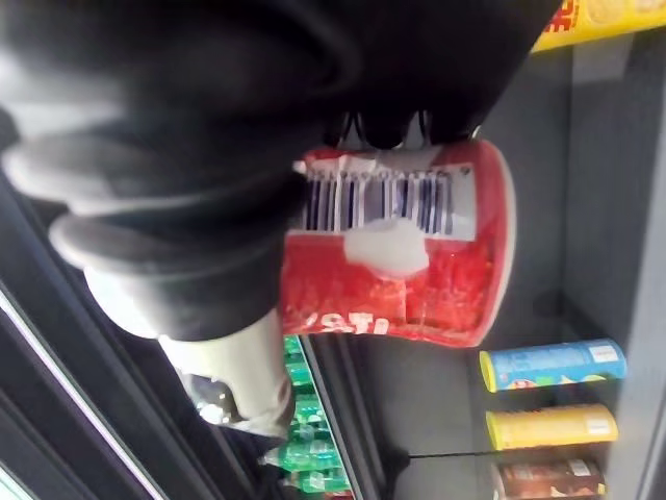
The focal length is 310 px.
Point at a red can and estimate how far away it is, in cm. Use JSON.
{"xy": [406, 261], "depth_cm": 8.4}
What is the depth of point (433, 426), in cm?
80.6
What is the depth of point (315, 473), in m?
0.67
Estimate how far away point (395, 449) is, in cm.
85.6
